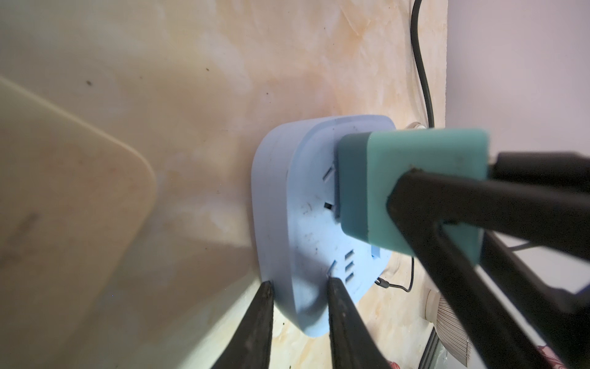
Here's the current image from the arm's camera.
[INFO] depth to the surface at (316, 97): 0.129 metres
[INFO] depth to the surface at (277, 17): 0.105 metres
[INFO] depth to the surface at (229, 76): 0.089 metres
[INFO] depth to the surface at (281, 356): 0.121 metres
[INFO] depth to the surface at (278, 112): 0.109 metres
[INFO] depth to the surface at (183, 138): 0.078 metres
